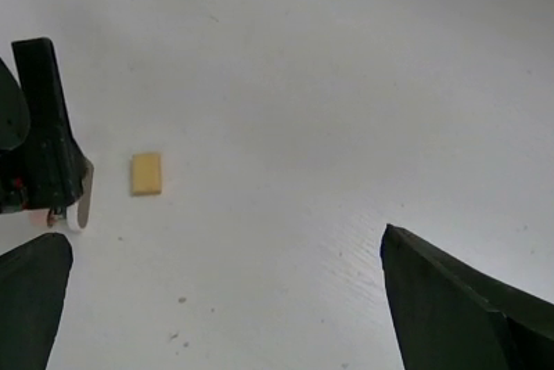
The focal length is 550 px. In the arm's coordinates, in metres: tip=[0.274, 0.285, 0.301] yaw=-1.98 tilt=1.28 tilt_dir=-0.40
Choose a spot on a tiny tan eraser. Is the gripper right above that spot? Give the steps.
Tiny tan eraser: pixel (147, 164)
Going straight down, the gripper lands at: (257, 344)
Offset right in the picture: about -0.085 m
Offset up in the picture: about 0.139 m
Picture right, in the arm's axes = (cos(yaw), sin(yaw)) = (cos(-1.98), sin(-1.98)) = (-0.398, -0.917)
Picture up, in the arm's axes = (-sin(yaw), cos(yaw)) = (0.917, -0.398)
Move = offset right * picture right + offset up * picture up = -0.085 * (-0.398, -0.917) + 0.139 * (0.917, -0.398) = (0.161, 0.023) m
Target = tip + move = (0.274, 0.285) + (0.161, 0.023) = (0.435, 0.308) m
Distance to move = sqrt(0.161^2 + 0.023^2) = 0.163 m
Lined up (within 0.02 m)? 0.163 >= 0.02, so no
